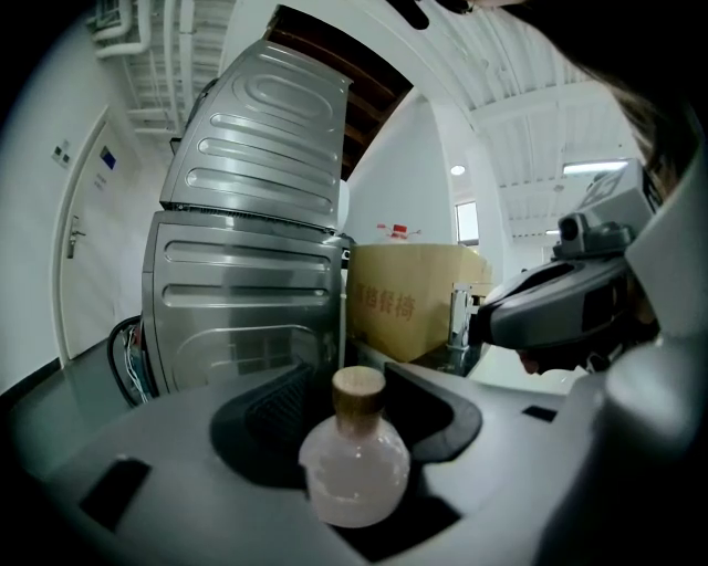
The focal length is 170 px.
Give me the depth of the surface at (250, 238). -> 33.9 centimeters.
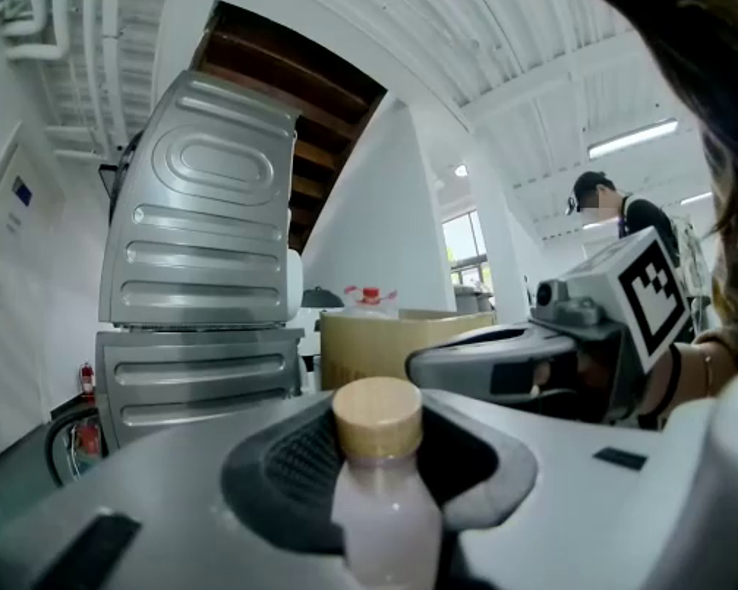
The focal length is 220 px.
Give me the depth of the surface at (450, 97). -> 128.4 centimeters.
